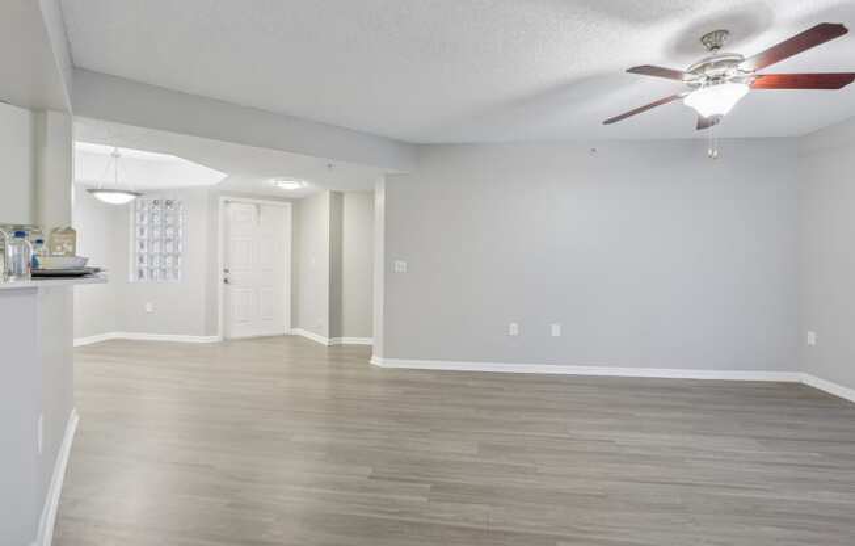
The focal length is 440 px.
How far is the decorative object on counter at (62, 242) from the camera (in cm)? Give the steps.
Opposite edges: (47, 241), (77, 241)
Actual size ≈ 13.4 cm
Size in pixels = 77 - 47 = 30 px
Distance = focal length * actual size / size in pixels = 440 * 13.4 / 30 = 196.5 cm
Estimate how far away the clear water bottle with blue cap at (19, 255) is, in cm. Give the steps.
Opposite edges: (17, 228), (17, 281)
Actual size ≈ 18.6 cm
Size in pixels = 281 - 228 = 53 px
Distance = focal length * actual size / size in pixels = 440 * 18.6 / 53 = 154.4 cm
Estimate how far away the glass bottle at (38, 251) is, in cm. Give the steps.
Opposite edges: (39, 237), (36, 269)
Actual size ≈ 13.1 cm
Size in pixels = sqrt((39 - 36)^2 + (269 - 237)^2) = 32 px
Distance = focal length * actual size / size in pixels = 440 * 13.1 / 32 = 180.1 cm
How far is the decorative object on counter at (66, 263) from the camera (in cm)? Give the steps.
Opposite edges: (39, 262), (88, 262)
Actual size ≈ 19.4 cm
Size in pixels = 88 - 39 = 49 px
Distance = focal length * actual size / size in pixels = 440 * 19.4 / 49 = 174.2 cm
